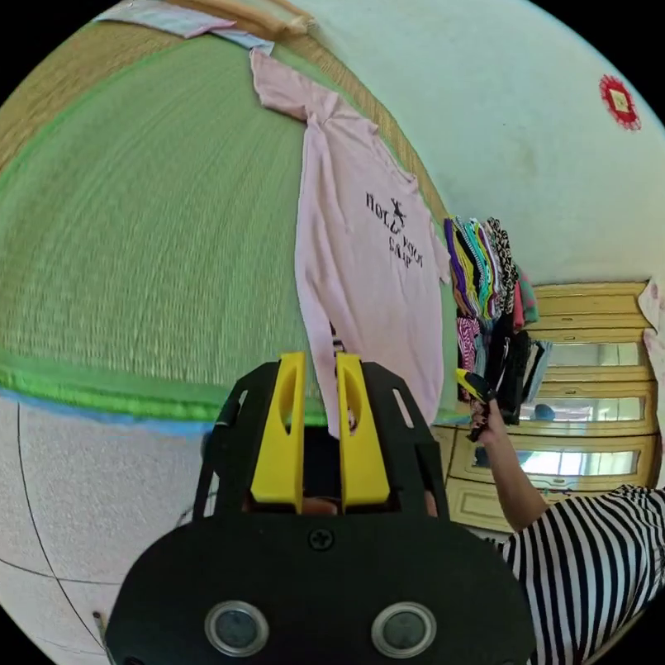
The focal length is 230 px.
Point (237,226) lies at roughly 25.7 centimetres from the camera.
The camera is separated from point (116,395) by 14.1 centimetres.
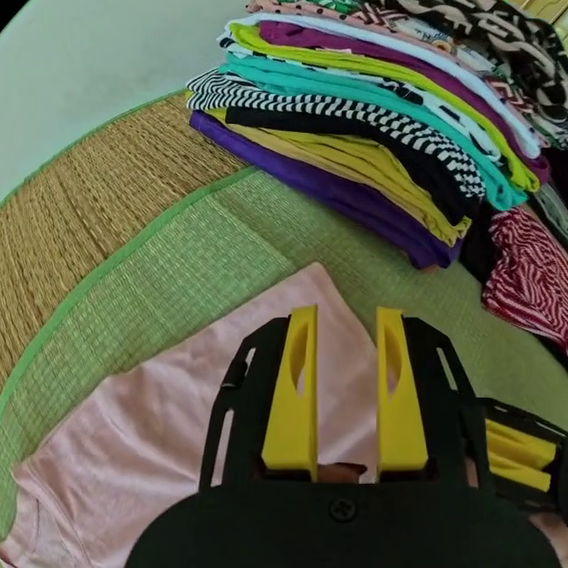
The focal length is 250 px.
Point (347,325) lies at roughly 27.0 centimetres from the camera.
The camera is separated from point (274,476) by 5.7 centimetres.
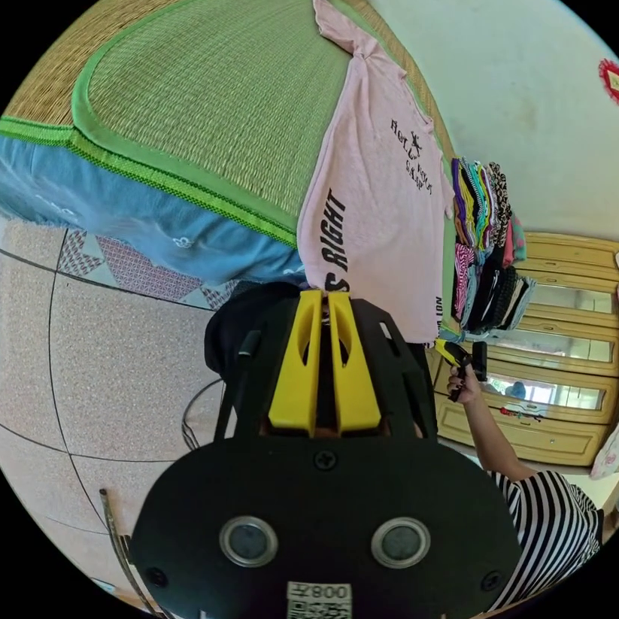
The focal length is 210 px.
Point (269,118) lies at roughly 19.1 centimetres from the camera.
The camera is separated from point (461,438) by 149.7 centimetres.
